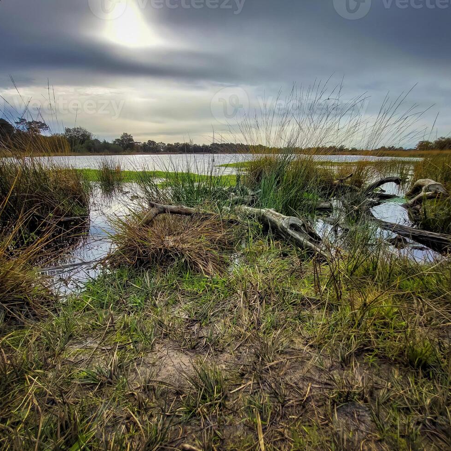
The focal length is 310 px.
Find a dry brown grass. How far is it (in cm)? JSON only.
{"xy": [173, 243], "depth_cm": 287.0}
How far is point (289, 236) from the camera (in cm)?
324.4
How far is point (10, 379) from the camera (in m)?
1.573
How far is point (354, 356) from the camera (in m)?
1.723
